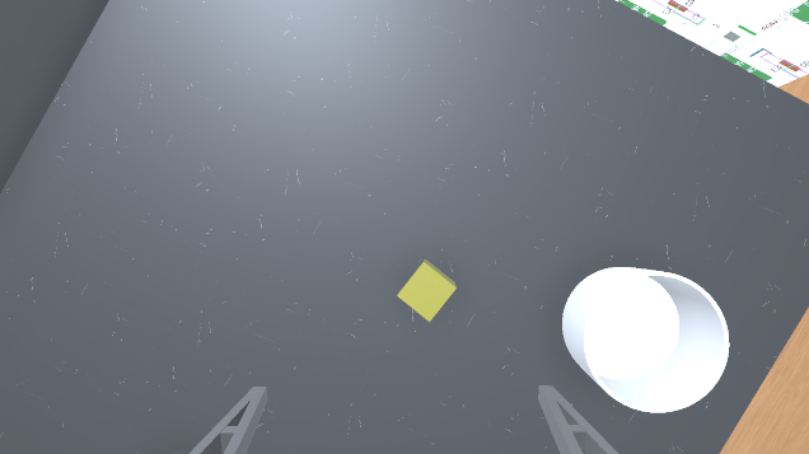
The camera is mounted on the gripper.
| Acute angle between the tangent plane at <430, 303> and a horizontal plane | 0 degrees |
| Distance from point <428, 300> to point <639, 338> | 0.235m |
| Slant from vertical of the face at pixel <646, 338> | 90 degrees |
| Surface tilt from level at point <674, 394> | 90 degrees |
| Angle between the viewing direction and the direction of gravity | 4 degrees |
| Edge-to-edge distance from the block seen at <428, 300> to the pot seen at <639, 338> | 0.120m |
